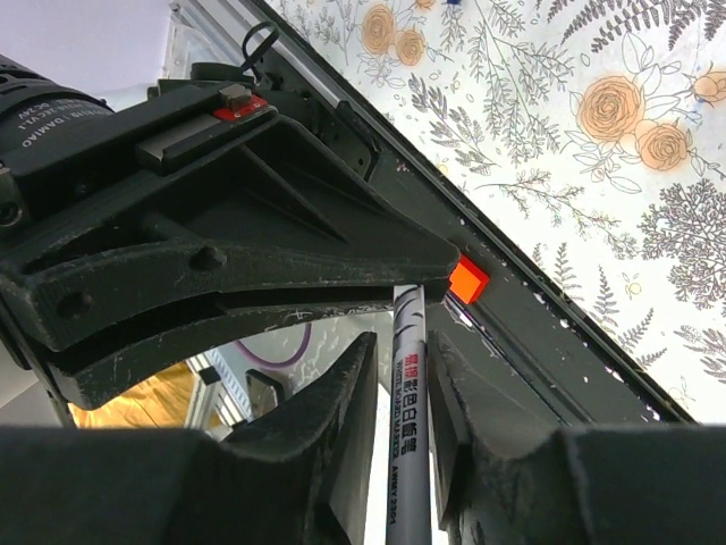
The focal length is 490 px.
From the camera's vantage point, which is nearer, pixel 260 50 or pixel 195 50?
pixel 260 50

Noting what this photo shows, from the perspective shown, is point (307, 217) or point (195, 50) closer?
point (307, 217)

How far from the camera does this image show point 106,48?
0.65 metres

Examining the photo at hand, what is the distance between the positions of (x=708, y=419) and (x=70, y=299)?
347 millimetres

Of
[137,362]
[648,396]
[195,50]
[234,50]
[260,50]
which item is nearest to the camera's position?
[137,362]

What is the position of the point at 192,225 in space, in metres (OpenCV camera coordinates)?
(-0.051, -0.014, 0.152)

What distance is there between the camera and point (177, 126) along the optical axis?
156mm

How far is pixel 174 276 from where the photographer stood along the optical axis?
0.14 m

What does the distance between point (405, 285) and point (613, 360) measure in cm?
24.2

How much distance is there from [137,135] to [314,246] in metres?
0.06

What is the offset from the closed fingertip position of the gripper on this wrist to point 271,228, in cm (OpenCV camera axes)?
(-4.1, -3.4, 1.1)

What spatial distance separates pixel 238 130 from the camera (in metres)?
0.16

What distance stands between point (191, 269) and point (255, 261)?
1.7 centimetres

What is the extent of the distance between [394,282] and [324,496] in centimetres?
10.5

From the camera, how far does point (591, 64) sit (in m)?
0.30

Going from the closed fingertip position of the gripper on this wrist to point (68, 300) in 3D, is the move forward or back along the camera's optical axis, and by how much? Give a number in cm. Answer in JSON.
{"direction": "back", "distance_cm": 2.4}

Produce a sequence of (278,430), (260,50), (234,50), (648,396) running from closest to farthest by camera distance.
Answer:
(278,430), (648,396), (260,50), (234,50)

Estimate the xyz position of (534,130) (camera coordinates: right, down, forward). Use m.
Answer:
(0.121, -0.100, 0.337)

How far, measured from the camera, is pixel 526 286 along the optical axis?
36.5cm

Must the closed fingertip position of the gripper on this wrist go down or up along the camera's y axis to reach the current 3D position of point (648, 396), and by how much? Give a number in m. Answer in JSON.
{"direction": "down", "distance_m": 0.064}

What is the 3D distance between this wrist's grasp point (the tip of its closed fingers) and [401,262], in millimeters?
26

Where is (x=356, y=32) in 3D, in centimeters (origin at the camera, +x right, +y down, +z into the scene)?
(-0.5, -21.4, 44.0)

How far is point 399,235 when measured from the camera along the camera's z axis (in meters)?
0.17

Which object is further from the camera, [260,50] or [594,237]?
[260,50]

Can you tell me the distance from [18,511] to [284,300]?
126 mm

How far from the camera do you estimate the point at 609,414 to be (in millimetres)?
336

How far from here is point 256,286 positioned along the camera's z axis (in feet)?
0.49
